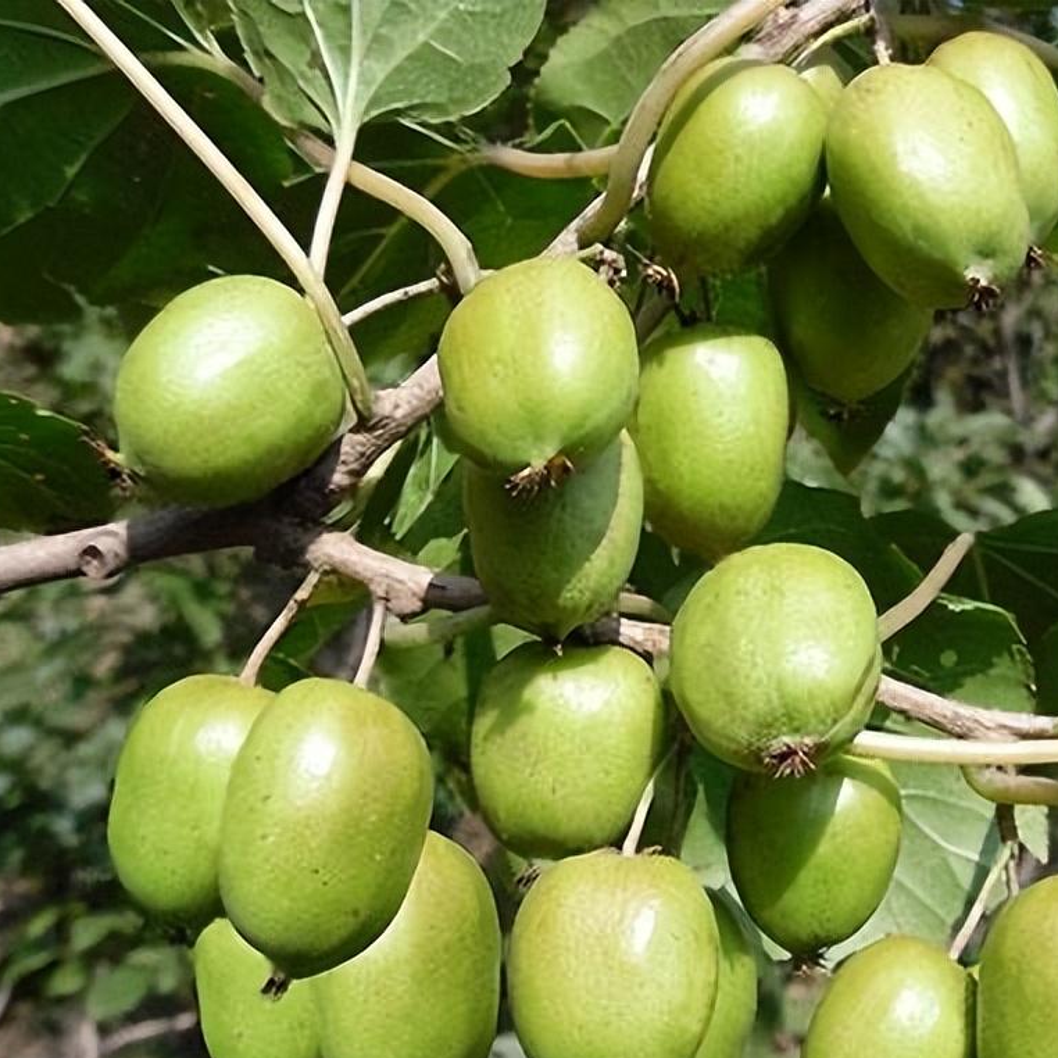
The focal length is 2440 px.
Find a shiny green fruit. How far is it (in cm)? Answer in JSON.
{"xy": [324, 824], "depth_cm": 21.0}
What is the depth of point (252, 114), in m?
0.262
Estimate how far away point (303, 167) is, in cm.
26.8
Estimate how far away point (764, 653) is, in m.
0.219
